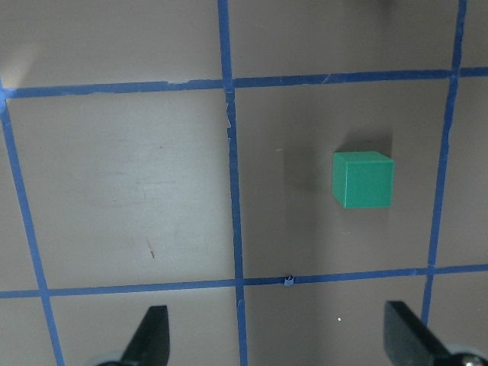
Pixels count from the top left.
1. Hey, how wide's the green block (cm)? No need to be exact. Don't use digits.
Six centimetres.
